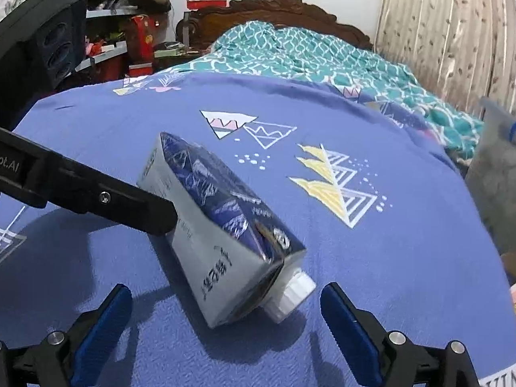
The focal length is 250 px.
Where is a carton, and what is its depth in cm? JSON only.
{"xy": [240, 258], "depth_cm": 9.7}
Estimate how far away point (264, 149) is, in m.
0.278
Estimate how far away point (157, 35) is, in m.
1.768
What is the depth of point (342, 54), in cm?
147.1
